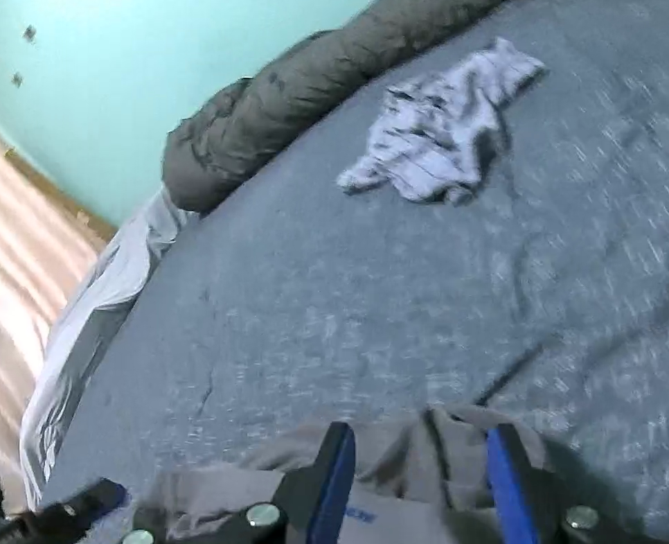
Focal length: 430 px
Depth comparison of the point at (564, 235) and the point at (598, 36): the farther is the point at (598, 36).
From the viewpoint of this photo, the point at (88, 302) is 1164 millimeters away.
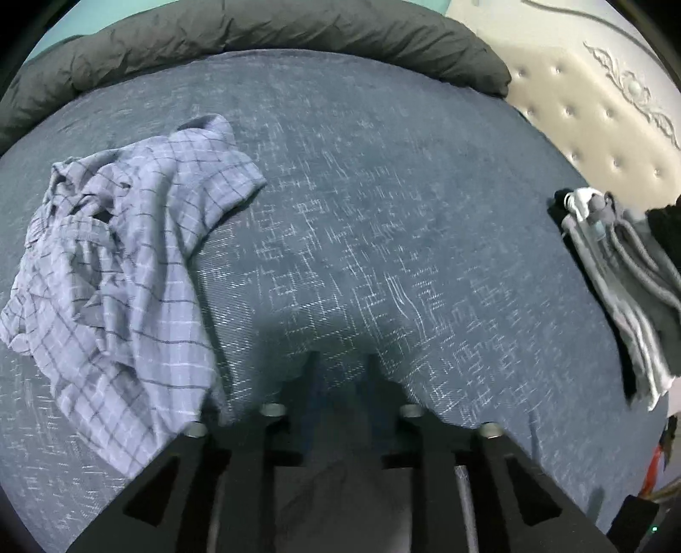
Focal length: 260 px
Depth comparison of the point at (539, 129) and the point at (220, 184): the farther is the point at (539, 129).
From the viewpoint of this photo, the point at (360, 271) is 164 millimeters away.
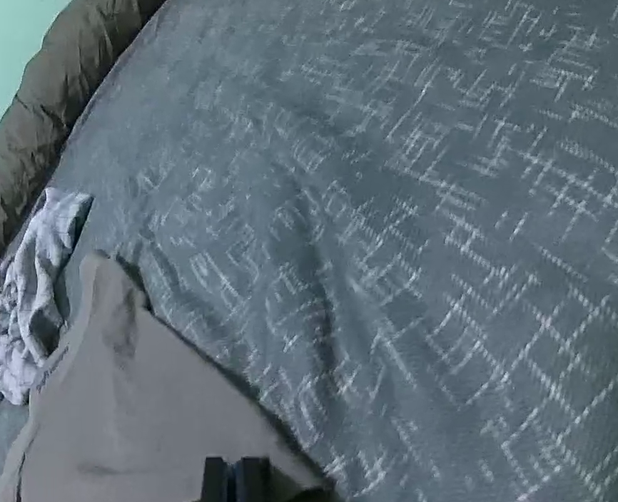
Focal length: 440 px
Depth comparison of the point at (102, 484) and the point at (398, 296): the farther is the point at (102, 484).
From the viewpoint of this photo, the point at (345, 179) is 155 millimeters away.
